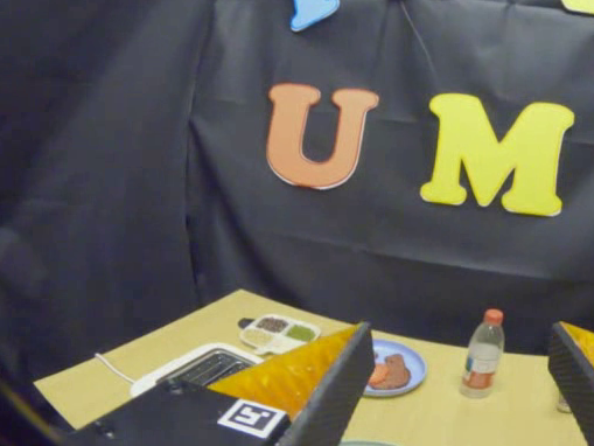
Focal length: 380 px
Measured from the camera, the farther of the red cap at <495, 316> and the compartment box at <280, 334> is the compartment box.
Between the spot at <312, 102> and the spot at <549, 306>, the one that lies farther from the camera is the spot at <312, 102>.
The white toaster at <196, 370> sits 0.498 m from the camera.
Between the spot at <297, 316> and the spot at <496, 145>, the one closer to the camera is the spot at <496, 145>.
